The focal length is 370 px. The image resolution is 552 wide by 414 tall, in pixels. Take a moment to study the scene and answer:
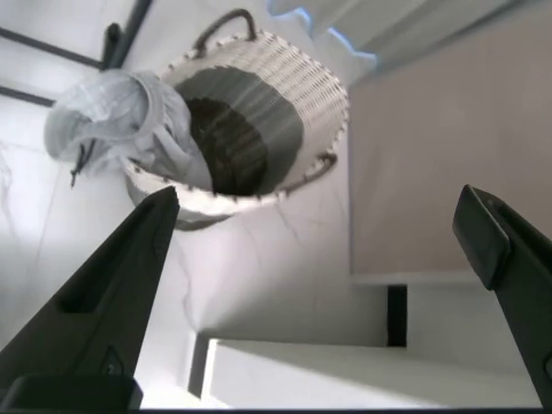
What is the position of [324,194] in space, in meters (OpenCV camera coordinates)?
(0.187, -0.046, 1.409)

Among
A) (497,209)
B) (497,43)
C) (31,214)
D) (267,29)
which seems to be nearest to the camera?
(497,209)

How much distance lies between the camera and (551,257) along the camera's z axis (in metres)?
0.139

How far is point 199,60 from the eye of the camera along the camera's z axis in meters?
0.797

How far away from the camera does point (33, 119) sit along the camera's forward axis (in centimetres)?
91.0

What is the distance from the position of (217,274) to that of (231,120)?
45.8 cm

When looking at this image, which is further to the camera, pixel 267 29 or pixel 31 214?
pixel 267 29

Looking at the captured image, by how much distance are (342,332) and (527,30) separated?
1.129 m

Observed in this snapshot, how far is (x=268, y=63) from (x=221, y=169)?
0.392 meters

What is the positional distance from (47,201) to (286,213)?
70.6cm

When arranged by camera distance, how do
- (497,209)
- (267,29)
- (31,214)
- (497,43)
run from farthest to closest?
(267,29)
(497,43)
(31,214)
(497,209)

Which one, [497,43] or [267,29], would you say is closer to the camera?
[497,43]

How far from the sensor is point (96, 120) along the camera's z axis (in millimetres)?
578

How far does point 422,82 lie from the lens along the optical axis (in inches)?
51.83

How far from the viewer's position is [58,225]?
0.910 metres

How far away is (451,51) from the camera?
124.4cm

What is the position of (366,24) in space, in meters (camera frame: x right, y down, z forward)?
(0.366, -0.737, 1.485)

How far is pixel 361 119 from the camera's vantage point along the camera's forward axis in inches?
59.14

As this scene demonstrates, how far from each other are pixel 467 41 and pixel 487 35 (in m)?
0.063

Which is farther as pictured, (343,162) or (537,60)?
(343,162)

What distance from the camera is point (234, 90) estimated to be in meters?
1.001

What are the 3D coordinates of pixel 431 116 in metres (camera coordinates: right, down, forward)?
(0.536, -0.311, 1.257)

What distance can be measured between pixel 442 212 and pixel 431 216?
38mm
